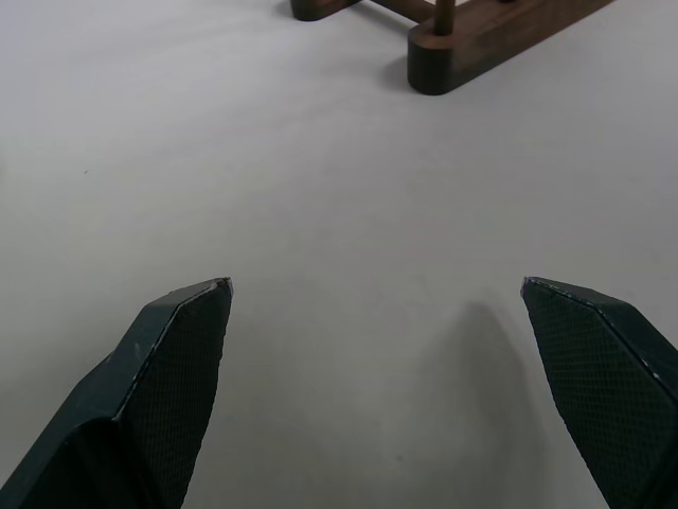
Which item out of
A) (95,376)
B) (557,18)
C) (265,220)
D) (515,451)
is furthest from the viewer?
(557,18)

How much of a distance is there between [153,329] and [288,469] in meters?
0.049

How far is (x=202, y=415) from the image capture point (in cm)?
8.1

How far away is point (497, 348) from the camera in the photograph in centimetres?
10.8

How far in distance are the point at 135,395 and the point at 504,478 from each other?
0.253 feet

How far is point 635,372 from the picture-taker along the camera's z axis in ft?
0.207

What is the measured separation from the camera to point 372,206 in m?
0.142

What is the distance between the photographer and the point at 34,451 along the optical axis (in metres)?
0.053

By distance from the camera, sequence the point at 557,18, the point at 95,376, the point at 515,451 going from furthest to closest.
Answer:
the point at 557,18, the point at 515,451, the point at 95,376

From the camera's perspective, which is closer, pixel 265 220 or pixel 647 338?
pixel 647 338

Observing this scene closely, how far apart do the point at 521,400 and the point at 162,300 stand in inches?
3.30

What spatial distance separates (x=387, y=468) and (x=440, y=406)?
0.019 meters

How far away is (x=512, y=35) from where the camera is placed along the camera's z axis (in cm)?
18.4

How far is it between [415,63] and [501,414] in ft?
0.463

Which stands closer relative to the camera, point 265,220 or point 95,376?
point 95,376

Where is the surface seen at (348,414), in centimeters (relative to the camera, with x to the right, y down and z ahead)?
(0.2, 3.9, 10.2)

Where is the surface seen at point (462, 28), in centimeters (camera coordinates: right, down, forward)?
(5.1, -9.6, 17.3)

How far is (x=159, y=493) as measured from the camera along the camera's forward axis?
6.4cm

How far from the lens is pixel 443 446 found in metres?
0.095

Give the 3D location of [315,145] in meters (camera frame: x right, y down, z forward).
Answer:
(-0.010, -0.044, 0.165)

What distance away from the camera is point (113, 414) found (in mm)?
55

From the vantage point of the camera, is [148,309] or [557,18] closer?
[148,309]
